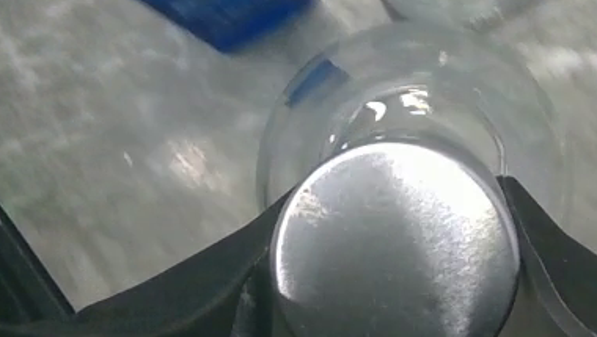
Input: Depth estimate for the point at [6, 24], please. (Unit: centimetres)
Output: 40.1 centimetres
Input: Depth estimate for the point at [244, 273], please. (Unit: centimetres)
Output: 9.4 centimetres
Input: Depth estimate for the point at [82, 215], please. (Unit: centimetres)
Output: 37.7 centimetres
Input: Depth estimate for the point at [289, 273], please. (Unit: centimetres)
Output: 9.7 centimetres
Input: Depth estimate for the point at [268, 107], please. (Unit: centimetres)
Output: 35.5 centimetres
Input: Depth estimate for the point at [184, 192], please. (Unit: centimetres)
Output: 36.4 centimetres
